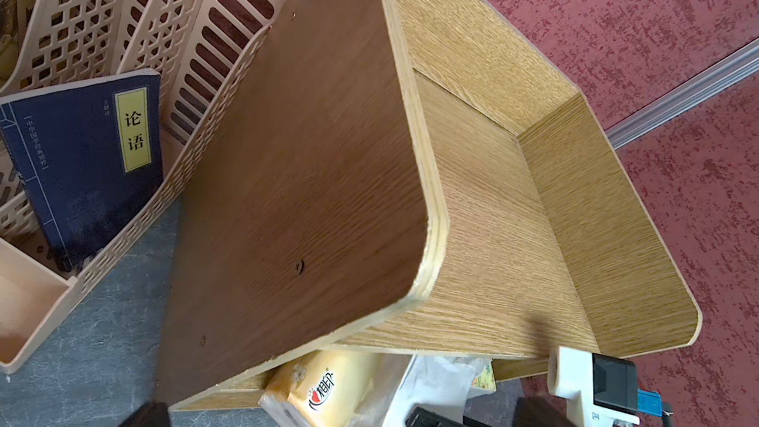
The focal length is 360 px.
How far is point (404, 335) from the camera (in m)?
0.197
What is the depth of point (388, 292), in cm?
12.5
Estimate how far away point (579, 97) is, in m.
0.401
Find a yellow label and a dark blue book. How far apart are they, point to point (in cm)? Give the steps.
Yellow label: at (129, 100), depth: about 34.9 cm
Dark blue book: at (79, 132), depth: about 32.8 cm
Difference in the image plane: about 4.6 cm
Depth difference = 34.9 - 32.8 = 2.1 cm
Distance = sqrt(difference in the image plane^2 + depth difference^2) = sqrt(4.6^2 + 2.1^2) = 5.1 cm
